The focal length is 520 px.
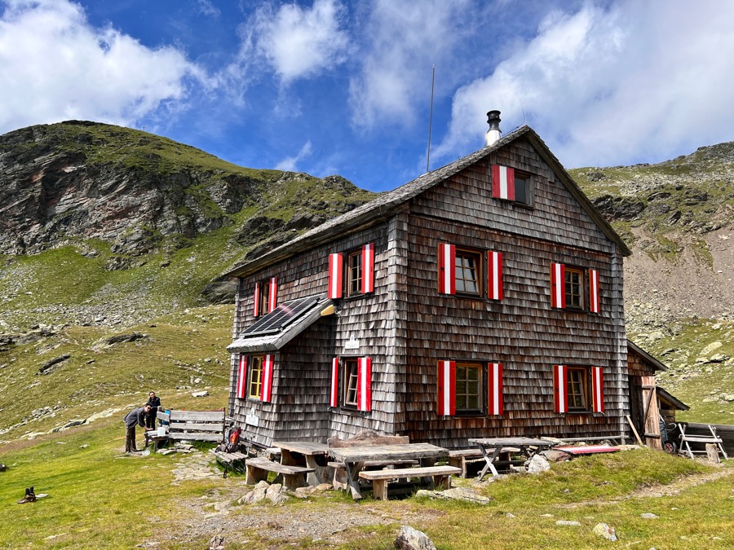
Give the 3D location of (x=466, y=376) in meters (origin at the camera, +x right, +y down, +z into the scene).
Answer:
(2.86, 2.90, 14.81)

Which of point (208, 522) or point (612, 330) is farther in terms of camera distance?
point (612, 330)

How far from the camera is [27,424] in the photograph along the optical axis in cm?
2877

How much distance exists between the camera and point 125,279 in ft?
236

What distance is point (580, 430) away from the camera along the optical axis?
1653 centimetres

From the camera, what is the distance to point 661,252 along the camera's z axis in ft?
216

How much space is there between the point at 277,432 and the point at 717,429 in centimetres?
1493

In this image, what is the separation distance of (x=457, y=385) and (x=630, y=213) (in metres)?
75.7

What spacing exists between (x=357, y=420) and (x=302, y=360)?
2.48 metres

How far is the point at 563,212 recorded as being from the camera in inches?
696

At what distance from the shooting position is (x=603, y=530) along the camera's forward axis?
7.19 metres

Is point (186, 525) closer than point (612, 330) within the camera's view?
Yes

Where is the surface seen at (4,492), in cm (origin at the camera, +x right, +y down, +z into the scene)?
(-965, 580, 1377)

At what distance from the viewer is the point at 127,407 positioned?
92.3 ft

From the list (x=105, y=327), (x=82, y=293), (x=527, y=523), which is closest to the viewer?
(x=527, y=523)

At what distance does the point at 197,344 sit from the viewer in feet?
144

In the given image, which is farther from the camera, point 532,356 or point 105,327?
point 105,327

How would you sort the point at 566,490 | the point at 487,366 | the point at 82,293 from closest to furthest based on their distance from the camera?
the point at 566,490 < the point at 487,366 < the point at 82,293

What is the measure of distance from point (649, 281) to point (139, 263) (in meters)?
68.5

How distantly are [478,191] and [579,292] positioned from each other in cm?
535

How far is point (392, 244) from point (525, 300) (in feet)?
16.7

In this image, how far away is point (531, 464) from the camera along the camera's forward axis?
12.6 m

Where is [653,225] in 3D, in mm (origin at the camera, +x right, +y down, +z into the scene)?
(40702, -7064, 73438)
